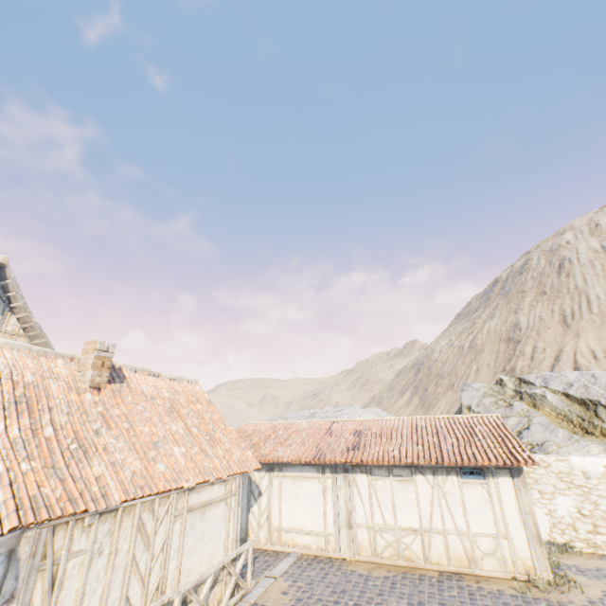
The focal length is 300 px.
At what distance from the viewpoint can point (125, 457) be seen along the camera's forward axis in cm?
642

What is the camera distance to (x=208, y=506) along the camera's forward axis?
7.73 metres

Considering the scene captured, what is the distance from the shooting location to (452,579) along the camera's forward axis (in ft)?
29.0

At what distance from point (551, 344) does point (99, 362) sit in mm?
50115

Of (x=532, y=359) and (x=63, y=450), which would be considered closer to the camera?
(x=63, y=450)

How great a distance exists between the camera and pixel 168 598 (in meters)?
5.84

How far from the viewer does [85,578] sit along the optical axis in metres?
4.86

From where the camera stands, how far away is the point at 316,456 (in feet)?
36.4

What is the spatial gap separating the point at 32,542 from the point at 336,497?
9228 millimetres

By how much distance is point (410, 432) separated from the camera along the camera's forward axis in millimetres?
12305

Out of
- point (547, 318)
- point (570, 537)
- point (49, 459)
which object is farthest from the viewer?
point (547, 318)

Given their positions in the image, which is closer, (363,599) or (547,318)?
(363,599)

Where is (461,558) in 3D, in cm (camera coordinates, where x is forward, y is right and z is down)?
(929, 486, 782)

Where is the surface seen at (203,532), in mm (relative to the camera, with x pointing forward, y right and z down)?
(7414, -2444, 5618)

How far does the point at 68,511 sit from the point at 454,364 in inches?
2304

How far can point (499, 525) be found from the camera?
925 cm

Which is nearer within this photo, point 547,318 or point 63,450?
point 63,450

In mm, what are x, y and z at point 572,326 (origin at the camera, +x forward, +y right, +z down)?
(40844, 36313, 3127)

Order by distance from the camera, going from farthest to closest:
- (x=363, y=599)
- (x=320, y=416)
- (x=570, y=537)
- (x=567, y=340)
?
(x=567, y=340) → (x=320, y=416) → (x=570, y=537) → (x=363, y=599)

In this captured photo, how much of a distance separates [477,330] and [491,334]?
6318mm

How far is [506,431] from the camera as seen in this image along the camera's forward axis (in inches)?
438

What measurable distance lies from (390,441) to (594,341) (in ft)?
130

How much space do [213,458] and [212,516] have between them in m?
1.35
